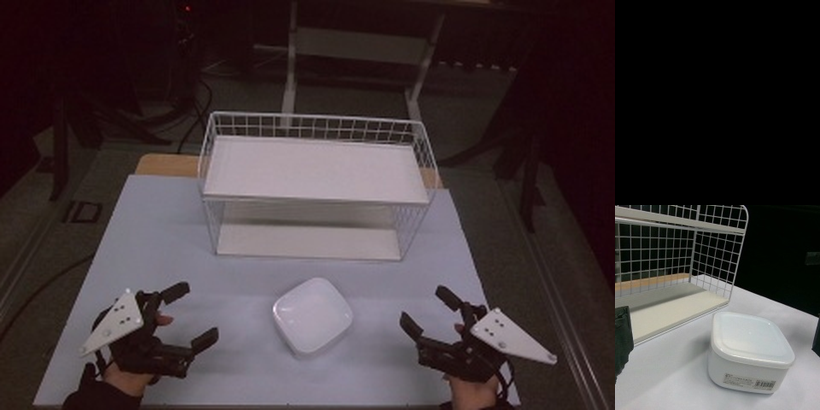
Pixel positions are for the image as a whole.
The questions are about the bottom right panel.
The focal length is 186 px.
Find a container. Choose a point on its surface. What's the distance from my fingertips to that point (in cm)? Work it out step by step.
Where the fingertips would meet: at (722, 318), depth: about 11.2 cm
Container: at (748, 344), depth: about 24.6 cm
Ahead = object depth - fingertip depth = 24.6 - 11.2 = 13.4 cm
Right of the fingertips: about 4.8 cm
Down from the fingertips: about 4.3 cm
Straight-line distance = sqrt(ahead^2 + right^2 + down^2) = sqrt(13.4^2 + 4.8^2 + 4.3^2) = 14.9 cm
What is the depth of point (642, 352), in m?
0.29
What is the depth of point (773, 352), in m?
0.24
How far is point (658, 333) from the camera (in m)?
0.34
